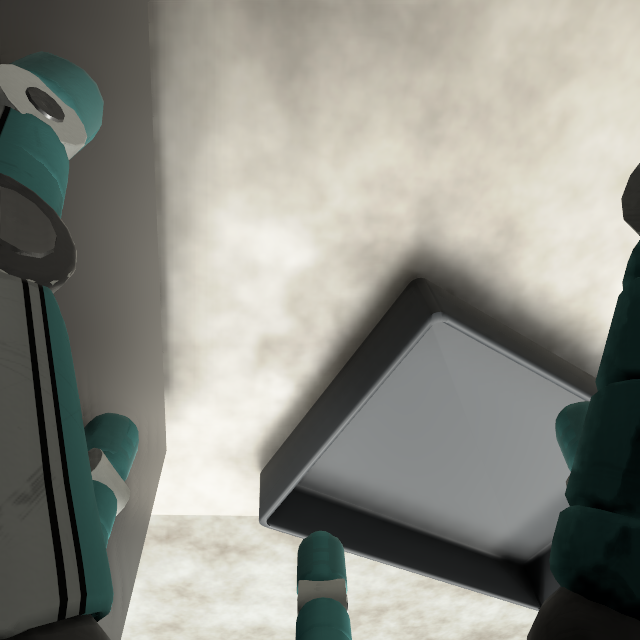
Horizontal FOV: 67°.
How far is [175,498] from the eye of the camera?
421mm

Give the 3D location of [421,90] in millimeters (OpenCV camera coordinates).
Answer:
(55, -125, 265)

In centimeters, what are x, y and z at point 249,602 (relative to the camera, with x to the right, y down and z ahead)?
(-30.0, 120.2, 206.9)

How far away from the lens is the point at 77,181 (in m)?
0.137

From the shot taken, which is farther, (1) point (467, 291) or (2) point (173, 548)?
(2) point (173, 548)

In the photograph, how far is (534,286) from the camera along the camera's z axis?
338 mm

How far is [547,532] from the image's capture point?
48.5cm

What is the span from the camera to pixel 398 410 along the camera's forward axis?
1.248 feet

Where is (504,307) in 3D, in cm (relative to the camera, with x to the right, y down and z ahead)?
(13.1, -0.9, 34.5)

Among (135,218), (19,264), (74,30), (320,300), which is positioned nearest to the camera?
(19,264)

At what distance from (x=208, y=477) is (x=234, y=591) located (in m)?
1.906

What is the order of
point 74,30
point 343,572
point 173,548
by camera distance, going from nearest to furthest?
point 74,30 < point 343,572 < point 173,548

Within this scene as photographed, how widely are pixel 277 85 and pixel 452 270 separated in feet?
0.522

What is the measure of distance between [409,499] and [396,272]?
22.8 centimetres

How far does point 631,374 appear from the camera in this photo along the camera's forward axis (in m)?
0.046

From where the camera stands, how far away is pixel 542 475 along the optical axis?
1.434 feet

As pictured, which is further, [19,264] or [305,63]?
[305,63]

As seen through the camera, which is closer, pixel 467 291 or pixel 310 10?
pixel 310 10

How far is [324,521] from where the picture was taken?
0.405 meters

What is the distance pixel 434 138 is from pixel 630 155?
0.405ft

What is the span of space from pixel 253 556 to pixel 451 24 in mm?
1998

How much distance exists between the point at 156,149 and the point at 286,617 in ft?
7.742

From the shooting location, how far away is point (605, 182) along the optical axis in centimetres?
30.2
